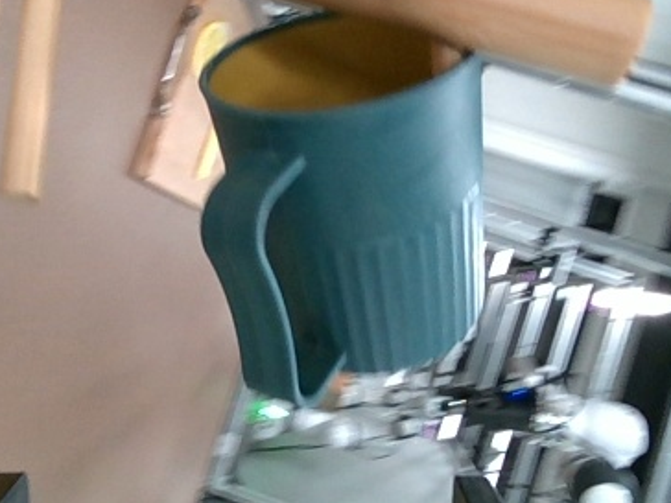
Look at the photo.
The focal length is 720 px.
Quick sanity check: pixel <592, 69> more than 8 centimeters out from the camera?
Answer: Yes
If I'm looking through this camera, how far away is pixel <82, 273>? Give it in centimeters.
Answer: 64.7 centimeters
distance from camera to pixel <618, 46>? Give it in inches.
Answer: 6.6 inches
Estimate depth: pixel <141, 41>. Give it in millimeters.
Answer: 607 millimeters
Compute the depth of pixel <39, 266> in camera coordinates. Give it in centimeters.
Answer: 55.4 centimeters
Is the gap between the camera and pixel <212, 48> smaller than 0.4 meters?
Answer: No
